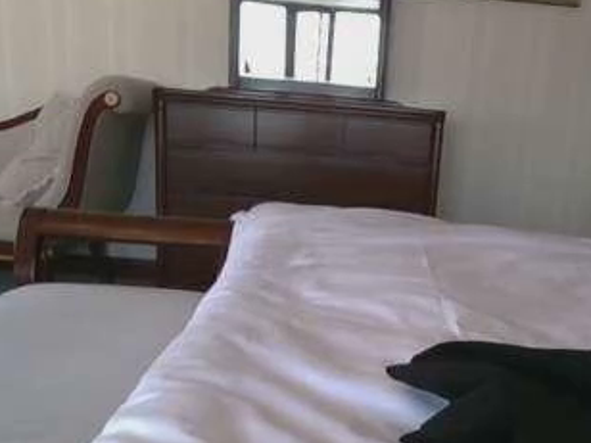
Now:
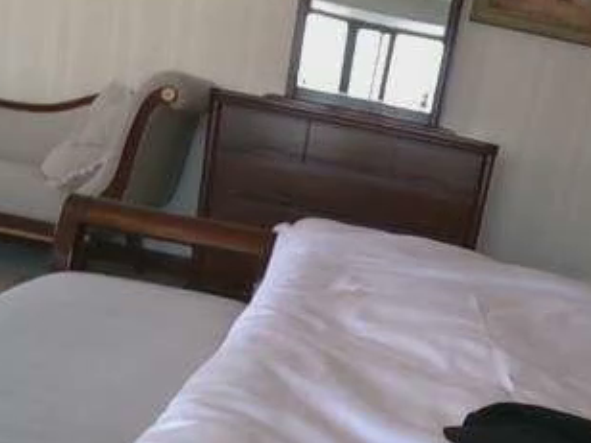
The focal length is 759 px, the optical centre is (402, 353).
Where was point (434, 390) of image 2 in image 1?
[386, 342]
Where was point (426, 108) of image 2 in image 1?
[371, 83]
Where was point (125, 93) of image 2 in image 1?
[68, 102]
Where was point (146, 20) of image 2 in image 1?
[80, 27]
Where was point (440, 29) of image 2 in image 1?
[375, 2]
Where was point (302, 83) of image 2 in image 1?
[245, 72]
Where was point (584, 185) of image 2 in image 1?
[535, 140]
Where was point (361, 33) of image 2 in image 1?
[300, 15]
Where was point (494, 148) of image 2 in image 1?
[441, 115]
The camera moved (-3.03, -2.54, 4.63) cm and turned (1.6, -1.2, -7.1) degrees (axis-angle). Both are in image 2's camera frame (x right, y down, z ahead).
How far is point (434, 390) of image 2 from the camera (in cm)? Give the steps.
Match in image 1: (386, 342)
Lens distortion: small
Without the rotation = (386, 342) rotated by (-1.6, 1.2, 7.1) degrees = (402, 362)
Parallax in x = 402 - 434 = -32 px
Pixels from centre = 402 - 402 = 0 px
Depth = (focal length × move right - pixels from centre × move ahead) / parallax = (759 × (-3.03) - 0 × 4.63) / (-32) = (-2299.77 - 0) / (-32) = -2299.77 / (-32) = 71.9 cm
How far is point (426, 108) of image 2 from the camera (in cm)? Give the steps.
Match in image 1: (371, 83)
Lens distortion: small
Without the rotation = (371, 83) rotated by (-1.6, 1.2, 7.1) degrees = (419, 106)
Parallax in x = 419 - 426 = -7 px, too small to triangulate
Estimated depth ≈ 338.3 cm
